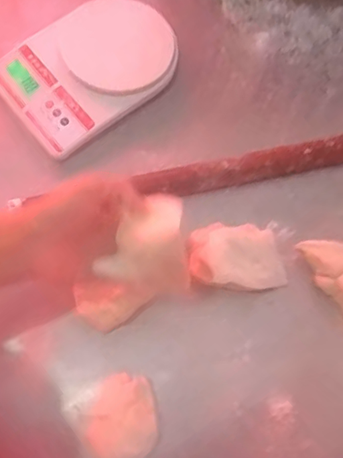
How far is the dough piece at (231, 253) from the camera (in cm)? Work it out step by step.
Edge pixels: (188, 258), (281, 258)
Actual span ≈ 9.8 cm
Span in pixels = 281 - 188 = 93 px
Focal length ≈ 500 px
Distance = focal length × actual span / span in pixels = 500 × 9.8 / 93 = 52.7 cm
